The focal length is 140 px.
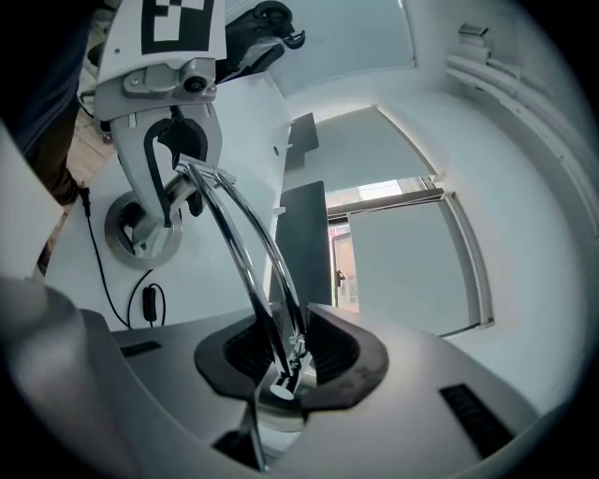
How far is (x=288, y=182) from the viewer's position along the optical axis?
105.6 cm

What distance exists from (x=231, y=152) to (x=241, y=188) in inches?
5.73

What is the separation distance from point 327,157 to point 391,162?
1.585 ft

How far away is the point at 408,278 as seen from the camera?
0.562m

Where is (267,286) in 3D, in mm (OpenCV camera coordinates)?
(-124, 199, 535)

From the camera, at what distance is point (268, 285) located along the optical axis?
540 mm

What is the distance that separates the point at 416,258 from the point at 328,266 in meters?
0.494

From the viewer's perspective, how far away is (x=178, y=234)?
9.87 inches

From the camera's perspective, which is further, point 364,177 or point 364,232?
point 364,177

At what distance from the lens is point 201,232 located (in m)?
0.316

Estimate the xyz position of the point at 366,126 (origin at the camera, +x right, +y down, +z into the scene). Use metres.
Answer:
(0.631, -1.021, 1.042)

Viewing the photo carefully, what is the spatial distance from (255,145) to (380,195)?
2.591 feet

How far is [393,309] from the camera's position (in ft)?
1.764

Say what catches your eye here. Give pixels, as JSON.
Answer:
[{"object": "black cord", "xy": [149, 300]}]

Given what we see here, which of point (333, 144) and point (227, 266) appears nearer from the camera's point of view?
point (227, 266)

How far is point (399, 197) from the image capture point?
0.740m

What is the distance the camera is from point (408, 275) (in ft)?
1.861

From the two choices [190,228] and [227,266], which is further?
[227,266]
